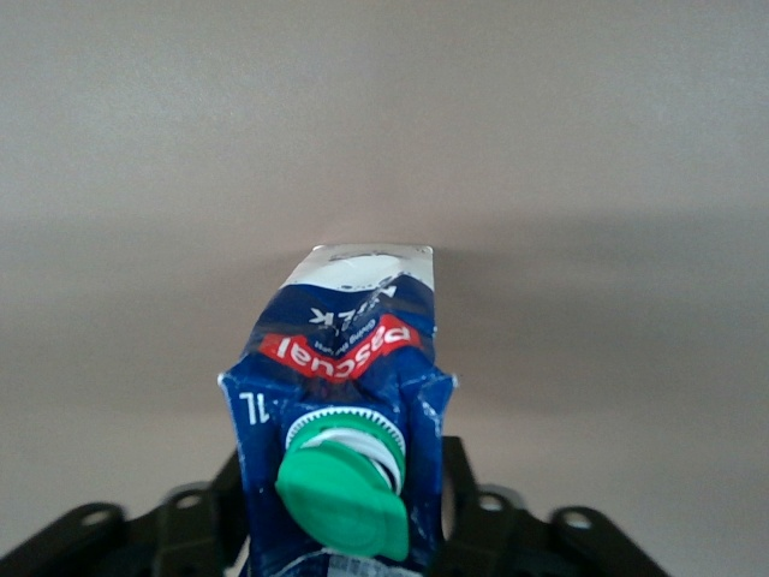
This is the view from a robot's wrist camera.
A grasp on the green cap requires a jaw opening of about 1.2 in.
